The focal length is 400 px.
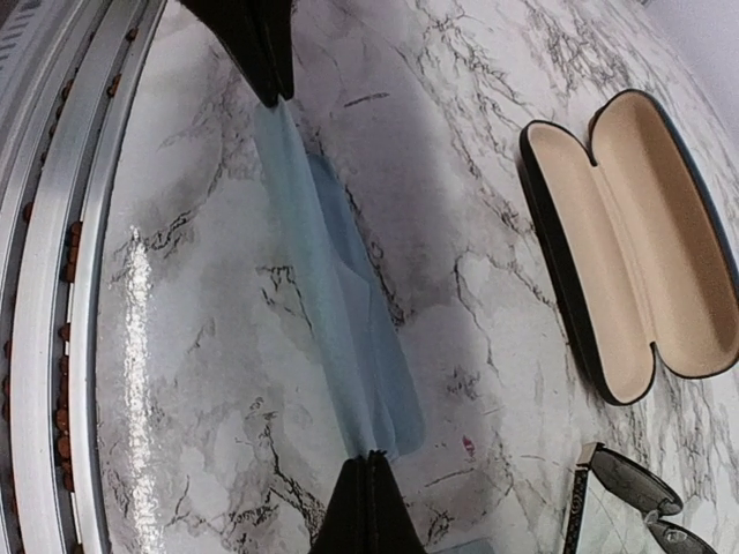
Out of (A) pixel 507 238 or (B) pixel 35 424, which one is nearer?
(B) pixel 35 424

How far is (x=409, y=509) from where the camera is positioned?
13.7 centimetres

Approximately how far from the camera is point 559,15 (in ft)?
1.044

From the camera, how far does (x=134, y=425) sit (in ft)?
0.399

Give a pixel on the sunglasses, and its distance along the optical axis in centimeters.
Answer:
(631, 485), 13.6 centimeters

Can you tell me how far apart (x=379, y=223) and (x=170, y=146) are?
102 mm

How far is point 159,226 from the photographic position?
0.487 ft

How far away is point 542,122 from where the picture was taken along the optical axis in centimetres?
20.0

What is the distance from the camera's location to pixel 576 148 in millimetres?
210

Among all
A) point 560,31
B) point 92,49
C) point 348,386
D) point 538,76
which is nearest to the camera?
point 348,386

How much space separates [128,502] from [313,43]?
243 millimetres

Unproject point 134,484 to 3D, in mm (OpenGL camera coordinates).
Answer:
(-82, -76, -114)

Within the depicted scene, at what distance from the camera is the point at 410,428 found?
0.486 ft

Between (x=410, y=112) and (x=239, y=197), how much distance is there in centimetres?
10.5

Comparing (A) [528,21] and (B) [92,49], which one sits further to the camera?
(A) [528,21]

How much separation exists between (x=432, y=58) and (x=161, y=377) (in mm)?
233

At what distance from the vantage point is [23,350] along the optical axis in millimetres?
118

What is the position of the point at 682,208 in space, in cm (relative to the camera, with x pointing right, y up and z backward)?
(16.9, 3.5, -15.9)
